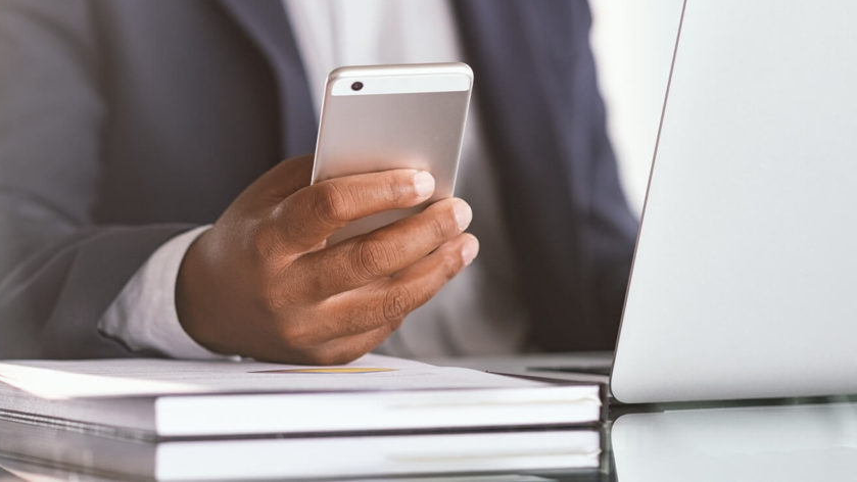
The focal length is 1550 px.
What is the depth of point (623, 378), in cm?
65.1
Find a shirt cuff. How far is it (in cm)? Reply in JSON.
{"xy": [155, 305], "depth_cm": 82.2}
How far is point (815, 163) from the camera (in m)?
0.64
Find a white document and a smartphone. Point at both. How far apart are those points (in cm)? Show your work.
White document: pixel (229, 376), depth ≈ 63.1 cm
Smartphone: pixel (393, 127), depth ≈ 69.8 cm
Gap across the image ≈ 12.4 cm
Depth gap = 69.8 - 63.1 = 6.7 cm
Straight-line distance = √(gap across the image² + depth gap²) = √(12.4² + 6.7²) = 14.1 cm
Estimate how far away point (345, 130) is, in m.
0.69
